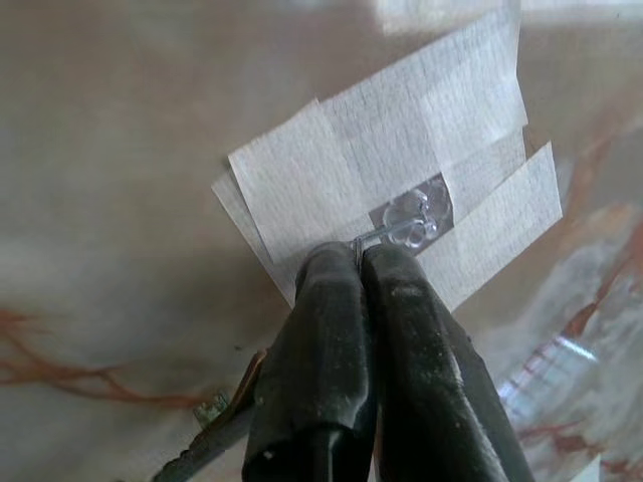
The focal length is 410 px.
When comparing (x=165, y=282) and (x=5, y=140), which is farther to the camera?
(x=165, y=282)

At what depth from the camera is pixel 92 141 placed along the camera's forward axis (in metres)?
0.08

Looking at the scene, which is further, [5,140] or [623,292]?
[623,292]

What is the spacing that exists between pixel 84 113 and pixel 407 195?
0.271 ft

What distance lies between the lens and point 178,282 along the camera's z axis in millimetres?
102

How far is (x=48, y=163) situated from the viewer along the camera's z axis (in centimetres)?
8.1

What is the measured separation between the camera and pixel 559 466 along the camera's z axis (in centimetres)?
24.4

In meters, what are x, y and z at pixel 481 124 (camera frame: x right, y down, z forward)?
(0.047, -0.034, 0.119)

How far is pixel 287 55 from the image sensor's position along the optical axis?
0.298ft

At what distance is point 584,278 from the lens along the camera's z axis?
0.18 meters

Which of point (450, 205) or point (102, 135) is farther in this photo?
point (450, 205)

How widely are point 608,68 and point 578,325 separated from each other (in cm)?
11.8

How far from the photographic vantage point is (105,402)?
108 millimetres

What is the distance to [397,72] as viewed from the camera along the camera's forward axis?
0.337 ft

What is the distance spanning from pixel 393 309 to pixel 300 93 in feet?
0.18

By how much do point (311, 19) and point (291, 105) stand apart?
0.02 meters

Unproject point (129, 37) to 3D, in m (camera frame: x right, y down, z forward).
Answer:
(-0.037, -0.039, 0.077)
